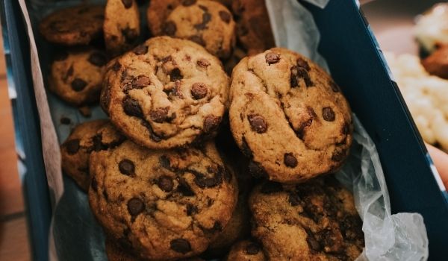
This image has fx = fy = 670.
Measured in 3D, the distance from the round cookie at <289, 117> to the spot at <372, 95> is 2.3 inches.
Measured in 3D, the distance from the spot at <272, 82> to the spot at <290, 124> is 1.0 inches.
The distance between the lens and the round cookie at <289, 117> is 13.9 inches.
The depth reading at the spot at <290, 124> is 13.9 inches.
